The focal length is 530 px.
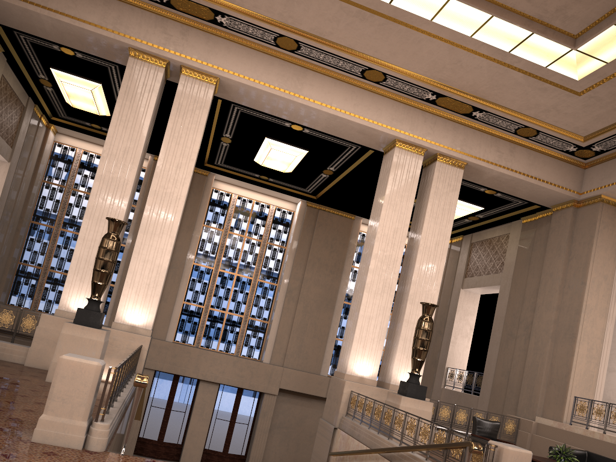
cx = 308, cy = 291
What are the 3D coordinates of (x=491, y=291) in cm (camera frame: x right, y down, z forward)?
(571, -1, 1652)

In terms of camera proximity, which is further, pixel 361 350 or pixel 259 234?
pixel 259 234

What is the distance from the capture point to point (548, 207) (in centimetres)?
1368

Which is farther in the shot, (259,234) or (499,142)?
(259,234)

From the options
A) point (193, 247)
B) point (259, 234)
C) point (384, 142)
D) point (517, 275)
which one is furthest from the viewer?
point (259, 234)

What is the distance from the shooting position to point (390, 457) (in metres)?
8.25

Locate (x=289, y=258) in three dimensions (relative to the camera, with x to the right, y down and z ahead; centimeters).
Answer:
(-64, -111, 1795)

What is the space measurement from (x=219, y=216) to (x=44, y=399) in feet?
38.9

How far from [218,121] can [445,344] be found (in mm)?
9887

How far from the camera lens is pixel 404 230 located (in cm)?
1168

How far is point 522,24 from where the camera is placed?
28.5 feet

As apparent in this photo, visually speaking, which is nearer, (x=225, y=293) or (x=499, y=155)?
(x=499, y=155)

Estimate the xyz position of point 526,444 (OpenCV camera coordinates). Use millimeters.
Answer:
(4906, 3433, 11890)

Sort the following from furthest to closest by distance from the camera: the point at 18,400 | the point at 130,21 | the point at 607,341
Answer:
the point at 607,341 > the point at 130,21 > the point at 18,400

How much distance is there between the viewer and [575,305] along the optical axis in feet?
39.8

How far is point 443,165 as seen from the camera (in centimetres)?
1201

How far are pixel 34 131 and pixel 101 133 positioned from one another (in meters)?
1.88

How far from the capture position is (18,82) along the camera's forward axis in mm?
13416

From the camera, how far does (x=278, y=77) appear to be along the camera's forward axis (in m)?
11.0

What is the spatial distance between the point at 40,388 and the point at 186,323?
10055 millimetres

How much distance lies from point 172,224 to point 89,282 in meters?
1.91

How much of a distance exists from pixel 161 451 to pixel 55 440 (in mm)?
12559

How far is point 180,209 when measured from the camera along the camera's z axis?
10.5 m
